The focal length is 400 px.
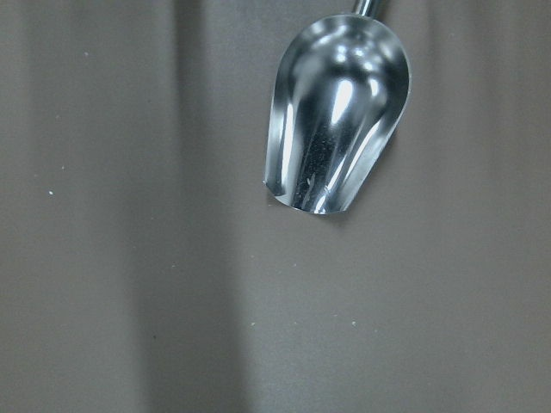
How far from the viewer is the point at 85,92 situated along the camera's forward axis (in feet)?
1.070

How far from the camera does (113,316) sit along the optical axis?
0.331m

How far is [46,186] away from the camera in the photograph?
12.95 inches

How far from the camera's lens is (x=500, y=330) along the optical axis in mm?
325

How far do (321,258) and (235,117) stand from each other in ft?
0.444

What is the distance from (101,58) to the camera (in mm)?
325

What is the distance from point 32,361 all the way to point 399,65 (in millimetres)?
378

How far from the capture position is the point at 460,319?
0.326m

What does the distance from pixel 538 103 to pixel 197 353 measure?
34.4cm

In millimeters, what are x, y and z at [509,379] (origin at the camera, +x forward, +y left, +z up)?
(327, -192, -143)

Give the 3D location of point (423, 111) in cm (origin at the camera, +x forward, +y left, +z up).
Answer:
(32.1, -11.8, 7.6)

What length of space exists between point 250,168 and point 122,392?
217 millimetres

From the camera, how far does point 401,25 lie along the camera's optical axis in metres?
0.320

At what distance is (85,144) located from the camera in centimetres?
32.7

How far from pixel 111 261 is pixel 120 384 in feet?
0.341

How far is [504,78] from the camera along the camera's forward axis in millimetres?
319

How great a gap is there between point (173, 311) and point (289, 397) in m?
0.121

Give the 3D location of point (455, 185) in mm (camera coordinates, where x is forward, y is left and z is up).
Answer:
(322, -145, 16)
